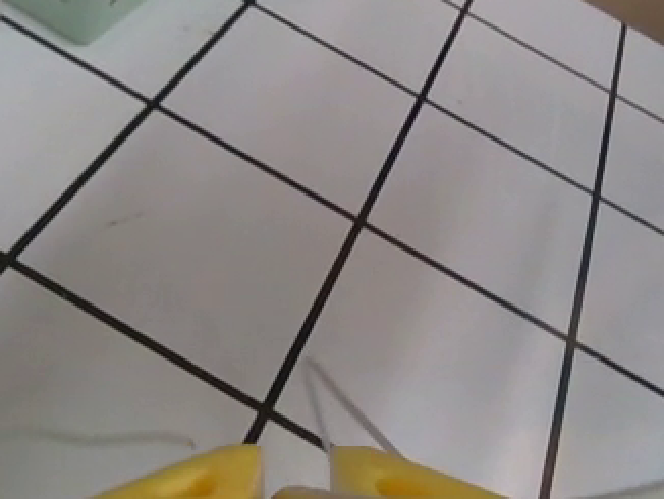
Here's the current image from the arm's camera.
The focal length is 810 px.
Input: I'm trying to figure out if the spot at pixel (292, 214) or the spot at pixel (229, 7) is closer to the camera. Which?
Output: The spot at pixel (292, 214).
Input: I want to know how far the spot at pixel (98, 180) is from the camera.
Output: 30.0 cm.
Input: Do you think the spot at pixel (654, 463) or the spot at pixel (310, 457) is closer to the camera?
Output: The spot at pixel (310, 457).
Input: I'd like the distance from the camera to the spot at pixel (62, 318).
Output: 26.1 cm.
